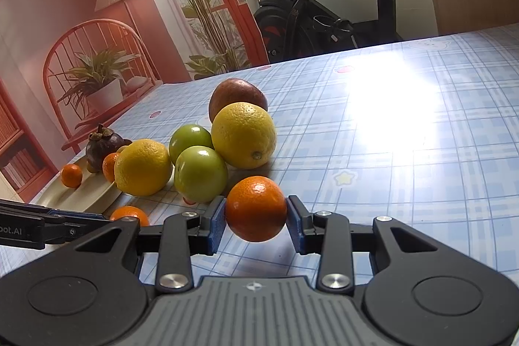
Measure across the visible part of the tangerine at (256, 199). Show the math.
Real size ≈ 3.5 cm
Edge pixels: (256, 175), (256, 242)
Size in the image = 242 − 175 = 67 px
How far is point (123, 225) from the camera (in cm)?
8.3
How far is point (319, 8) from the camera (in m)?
1.04
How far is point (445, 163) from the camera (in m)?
0.16
